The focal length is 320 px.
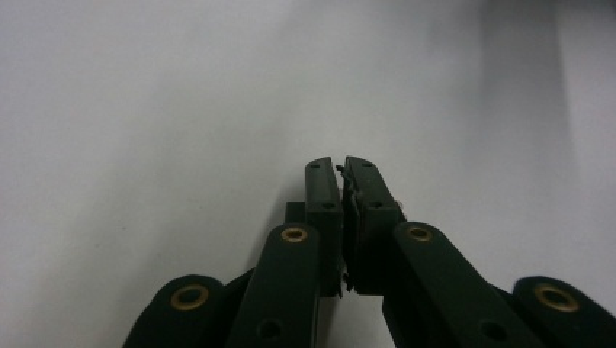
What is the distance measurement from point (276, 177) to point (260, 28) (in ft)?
0.256

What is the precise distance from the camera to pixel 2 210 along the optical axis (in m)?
0.105

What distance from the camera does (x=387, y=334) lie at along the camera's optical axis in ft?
0.323

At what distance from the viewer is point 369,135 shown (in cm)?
12.9

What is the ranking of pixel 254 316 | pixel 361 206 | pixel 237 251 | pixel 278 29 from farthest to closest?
pixel 278 29 → pixel 237 251 → pixel 361 206 → pixel 254 316

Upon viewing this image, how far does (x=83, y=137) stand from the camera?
4.68 inches

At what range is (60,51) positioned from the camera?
135mm

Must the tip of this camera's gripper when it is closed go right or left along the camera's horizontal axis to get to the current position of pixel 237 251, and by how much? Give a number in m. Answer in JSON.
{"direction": "left", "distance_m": 0.033}

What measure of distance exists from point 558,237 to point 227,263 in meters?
0.121

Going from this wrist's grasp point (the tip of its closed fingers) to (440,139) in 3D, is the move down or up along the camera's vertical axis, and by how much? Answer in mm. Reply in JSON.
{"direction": "up", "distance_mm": 22}

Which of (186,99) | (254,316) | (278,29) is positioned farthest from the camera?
(278,29)

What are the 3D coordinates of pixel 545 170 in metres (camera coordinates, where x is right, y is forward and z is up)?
(0.097, 0.128, 0.002)

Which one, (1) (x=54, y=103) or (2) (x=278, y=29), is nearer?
(1) (x=54, y=103)

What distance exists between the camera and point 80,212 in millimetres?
107

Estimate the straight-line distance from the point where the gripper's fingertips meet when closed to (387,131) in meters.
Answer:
0.038

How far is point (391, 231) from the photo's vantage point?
0.074m

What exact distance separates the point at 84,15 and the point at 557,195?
0.718 feet

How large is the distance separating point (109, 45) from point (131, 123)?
4.4cm

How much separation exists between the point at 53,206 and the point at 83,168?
0.052ft

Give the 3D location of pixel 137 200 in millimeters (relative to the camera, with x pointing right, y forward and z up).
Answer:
(-60, 110, -9)

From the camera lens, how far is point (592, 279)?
111mm

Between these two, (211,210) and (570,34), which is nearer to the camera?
(211,210)

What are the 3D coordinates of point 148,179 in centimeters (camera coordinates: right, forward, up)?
(-5.8, 11.4, -0.2)

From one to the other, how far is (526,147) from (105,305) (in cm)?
16.7

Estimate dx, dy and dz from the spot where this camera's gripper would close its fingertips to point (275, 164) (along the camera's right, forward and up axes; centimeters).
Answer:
(-2.2, 0.6, 1.1)

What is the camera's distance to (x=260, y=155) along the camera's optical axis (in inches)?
4.77

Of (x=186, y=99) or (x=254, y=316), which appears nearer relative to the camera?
(x=254, y=316)
